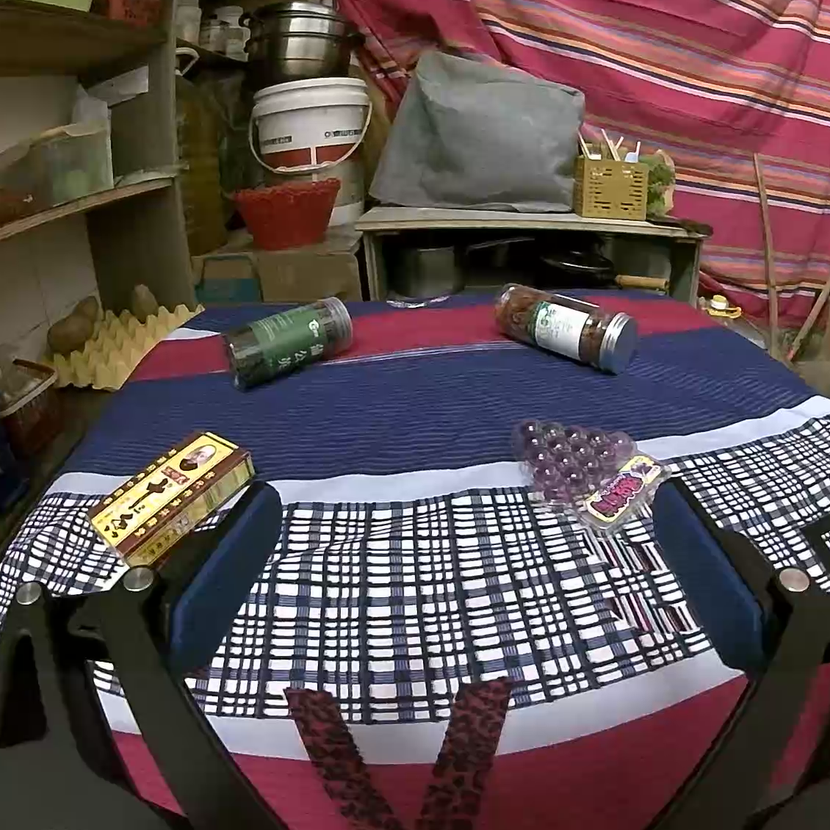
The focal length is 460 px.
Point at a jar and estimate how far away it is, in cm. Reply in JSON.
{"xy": [568, 326], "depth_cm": 42.0}
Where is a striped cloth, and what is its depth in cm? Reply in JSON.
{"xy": [694, 15], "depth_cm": 93.9}
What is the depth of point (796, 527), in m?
0.221
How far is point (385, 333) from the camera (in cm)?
49.4
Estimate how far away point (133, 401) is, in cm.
37.0
